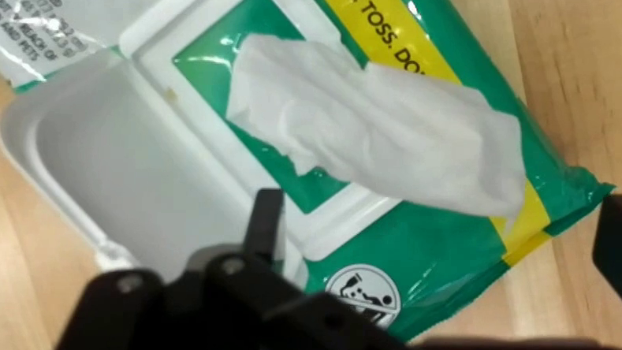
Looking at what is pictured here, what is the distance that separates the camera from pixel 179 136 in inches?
8.30

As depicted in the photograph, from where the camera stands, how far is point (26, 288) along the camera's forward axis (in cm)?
27.3

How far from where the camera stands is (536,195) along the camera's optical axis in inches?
8.91

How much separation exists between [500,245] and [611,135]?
0.092 meters

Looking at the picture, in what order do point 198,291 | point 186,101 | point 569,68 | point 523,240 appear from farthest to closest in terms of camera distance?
point 569,68 > point 523,240 > point 186,101 > point 198,291

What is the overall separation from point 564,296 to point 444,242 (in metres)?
0.098

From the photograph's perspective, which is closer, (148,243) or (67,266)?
(148,243)

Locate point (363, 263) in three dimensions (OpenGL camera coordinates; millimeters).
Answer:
(21, -34, -226)

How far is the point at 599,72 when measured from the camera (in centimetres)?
26.3

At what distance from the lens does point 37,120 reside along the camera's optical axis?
6.34 inches

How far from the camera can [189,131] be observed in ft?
0.697

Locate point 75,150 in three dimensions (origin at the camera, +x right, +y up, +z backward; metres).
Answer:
(-0.067, 0.007, -0.168)

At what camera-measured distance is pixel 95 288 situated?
108mm

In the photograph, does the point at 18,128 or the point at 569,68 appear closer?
the point at 18,128

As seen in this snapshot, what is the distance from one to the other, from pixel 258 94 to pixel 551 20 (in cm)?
15.3

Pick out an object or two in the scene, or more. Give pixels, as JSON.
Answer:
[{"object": "crumpled white wipe", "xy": [385, 129]}]

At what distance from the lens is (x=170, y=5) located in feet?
0.647
